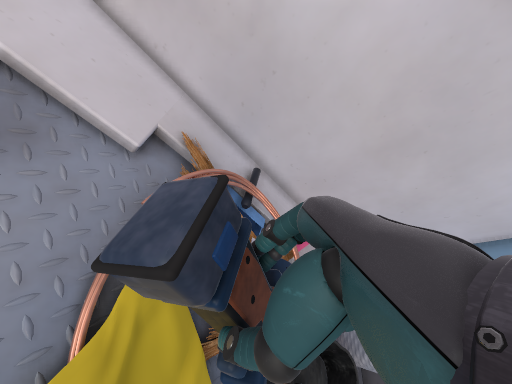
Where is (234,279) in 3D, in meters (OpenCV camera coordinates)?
(-0.012, 0.048, 0.112)

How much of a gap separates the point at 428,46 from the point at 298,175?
15.33 inches

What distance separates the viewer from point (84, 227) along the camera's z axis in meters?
0.284

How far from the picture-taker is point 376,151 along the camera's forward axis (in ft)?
1.754

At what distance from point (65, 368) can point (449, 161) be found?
0.808m

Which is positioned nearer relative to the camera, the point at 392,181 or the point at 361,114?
the point at 361,114

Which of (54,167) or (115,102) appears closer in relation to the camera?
(54,167)

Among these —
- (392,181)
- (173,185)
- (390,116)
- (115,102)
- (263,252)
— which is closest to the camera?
(173,185)

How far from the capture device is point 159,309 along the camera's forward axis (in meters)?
0.304

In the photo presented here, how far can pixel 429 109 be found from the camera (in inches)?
17.27

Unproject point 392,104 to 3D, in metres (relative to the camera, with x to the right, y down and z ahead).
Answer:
(0.299, -0.191, 0.443)

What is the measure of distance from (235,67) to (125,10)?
0.231m

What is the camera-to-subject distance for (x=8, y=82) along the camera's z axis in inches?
10.92

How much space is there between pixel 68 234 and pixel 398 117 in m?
0.645

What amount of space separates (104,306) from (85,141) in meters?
0.249

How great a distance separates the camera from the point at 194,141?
46.1cm

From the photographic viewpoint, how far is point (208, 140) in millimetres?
498

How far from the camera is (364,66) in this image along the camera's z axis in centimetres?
40.0

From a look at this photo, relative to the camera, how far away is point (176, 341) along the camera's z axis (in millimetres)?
305

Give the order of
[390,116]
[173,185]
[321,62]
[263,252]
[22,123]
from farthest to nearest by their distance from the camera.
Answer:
[390,116] > [321,62] > [22,123] > [263,252] > [173,185]

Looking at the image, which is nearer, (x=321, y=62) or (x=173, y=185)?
(x=173, y=185)

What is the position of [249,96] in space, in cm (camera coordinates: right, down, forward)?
(-1.5, -22.7, 48.1)

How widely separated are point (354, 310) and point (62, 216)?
14.05 inches
